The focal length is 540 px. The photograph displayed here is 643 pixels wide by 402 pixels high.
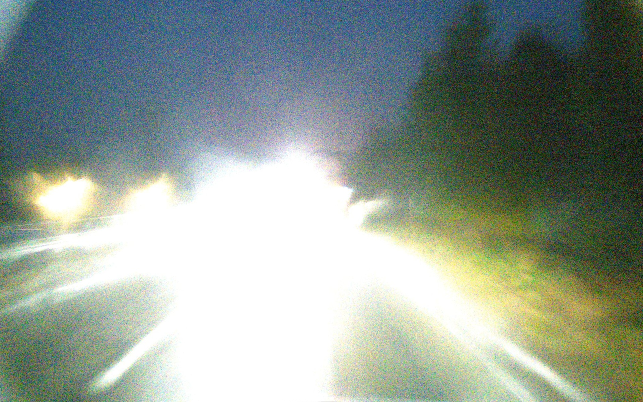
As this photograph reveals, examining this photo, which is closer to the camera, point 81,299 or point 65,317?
point 65,317

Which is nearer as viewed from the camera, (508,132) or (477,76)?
(508,132)

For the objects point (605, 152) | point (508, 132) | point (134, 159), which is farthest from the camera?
point (134, 159)

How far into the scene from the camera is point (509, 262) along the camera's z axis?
8974mm

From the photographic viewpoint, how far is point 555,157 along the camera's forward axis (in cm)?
1299

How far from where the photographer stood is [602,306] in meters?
5.95

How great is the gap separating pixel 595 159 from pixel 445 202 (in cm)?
1244

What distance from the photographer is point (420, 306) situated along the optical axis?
7590mm

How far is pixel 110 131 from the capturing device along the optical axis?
88.0 feet

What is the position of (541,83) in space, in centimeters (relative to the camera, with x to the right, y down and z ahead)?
(534, -270, 1344)

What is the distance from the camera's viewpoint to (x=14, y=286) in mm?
9965

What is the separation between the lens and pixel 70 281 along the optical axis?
34.4ft

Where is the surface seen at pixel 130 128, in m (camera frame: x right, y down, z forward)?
(-9.70, -3.27, 26.77)

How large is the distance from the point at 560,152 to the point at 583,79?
3044 millimetres

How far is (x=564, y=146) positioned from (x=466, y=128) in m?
5.81

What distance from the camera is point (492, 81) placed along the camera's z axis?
16893 millimetres

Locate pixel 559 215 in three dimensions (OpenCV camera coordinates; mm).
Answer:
(5619, 408, 13048)

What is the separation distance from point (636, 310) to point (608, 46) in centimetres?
524

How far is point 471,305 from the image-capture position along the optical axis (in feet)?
23.3

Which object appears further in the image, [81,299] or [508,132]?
[508,132]

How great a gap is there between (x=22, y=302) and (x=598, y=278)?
27.7 ft

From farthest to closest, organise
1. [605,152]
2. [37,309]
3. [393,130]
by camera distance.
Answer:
[393,130], [605,152], [37,309]

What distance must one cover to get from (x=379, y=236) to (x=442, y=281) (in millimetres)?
9511
